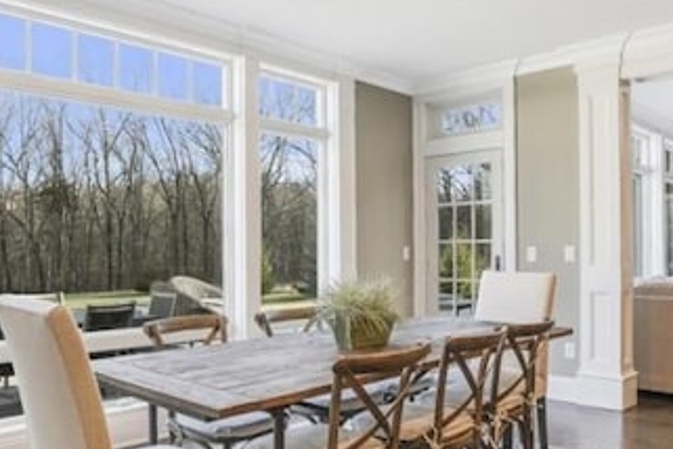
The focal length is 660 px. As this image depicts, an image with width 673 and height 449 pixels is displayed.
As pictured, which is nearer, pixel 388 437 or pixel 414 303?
pixel 388 437

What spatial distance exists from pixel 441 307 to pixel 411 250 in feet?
2.00

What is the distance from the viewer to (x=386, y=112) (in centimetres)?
615

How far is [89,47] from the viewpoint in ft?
13.1

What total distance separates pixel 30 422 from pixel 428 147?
4.95 m

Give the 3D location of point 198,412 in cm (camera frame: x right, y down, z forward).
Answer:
(-43, 58, 198)

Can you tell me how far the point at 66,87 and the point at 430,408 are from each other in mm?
2745

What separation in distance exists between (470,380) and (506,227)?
3229 millimetres

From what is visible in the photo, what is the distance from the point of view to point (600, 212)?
530cm

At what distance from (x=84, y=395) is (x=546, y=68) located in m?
4.85

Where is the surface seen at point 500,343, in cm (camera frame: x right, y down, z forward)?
(66, 49, 278)

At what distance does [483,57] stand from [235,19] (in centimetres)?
217

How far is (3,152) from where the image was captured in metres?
3.57

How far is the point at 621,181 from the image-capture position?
17.2ft

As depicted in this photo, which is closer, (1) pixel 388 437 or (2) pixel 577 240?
(1) pixel 388 437

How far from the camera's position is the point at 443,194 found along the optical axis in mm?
6391

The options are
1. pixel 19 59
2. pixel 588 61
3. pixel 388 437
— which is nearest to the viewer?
pixel 388 437

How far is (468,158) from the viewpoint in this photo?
6.20 meters

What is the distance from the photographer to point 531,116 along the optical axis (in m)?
5.69

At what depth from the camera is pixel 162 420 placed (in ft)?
13.7

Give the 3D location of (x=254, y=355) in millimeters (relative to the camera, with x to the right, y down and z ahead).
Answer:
(-359, 567, 2795)

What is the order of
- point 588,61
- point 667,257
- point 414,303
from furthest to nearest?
point 667,257 → point 414,303 → point 588,61

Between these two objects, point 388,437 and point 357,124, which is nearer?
point 388,437
